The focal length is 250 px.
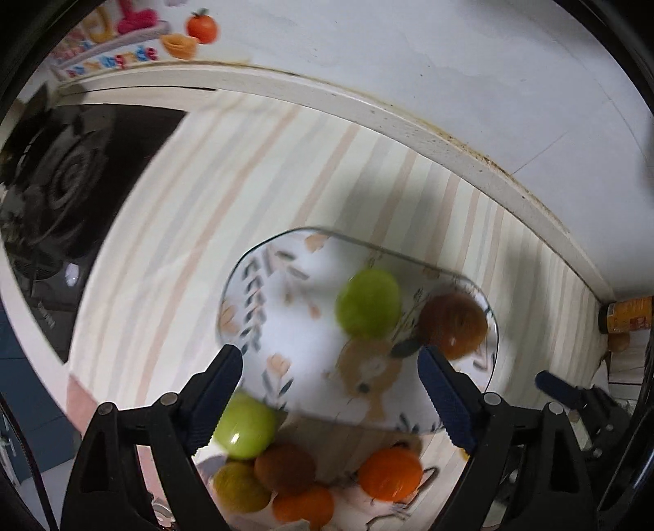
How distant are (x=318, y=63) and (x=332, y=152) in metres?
0.115

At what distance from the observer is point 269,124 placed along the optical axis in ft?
0.866

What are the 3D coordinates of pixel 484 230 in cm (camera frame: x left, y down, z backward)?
(-19.6, -5.9, -26.9)

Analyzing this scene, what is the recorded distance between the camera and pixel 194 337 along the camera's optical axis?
21.7 centimetres

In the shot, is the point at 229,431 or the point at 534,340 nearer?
the point at 229,431

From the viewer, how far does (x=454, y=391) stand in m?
0.074

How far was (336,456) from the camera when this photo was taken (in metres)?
0.209

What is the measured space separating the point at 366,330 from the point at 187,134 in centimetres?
32.1

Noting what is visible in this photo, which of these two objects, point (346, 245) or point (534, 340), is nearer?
point (346, 245)

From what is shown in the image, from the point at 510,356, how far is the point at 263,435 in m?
0.295

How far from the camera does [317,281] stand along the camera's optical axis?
0.230m

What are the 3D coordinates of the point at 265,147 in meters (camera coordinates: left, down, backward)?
(0.074, -0.151, -0.258)

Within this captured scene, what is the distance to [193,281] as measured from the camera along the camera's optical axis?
22.6cm

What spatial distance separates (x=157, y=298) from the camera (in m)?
0.218

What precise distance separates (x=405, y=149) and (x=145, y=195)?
1.076 feet

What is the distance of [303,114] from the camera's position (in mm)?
271

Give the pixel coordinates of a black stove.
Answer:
(78, 180)
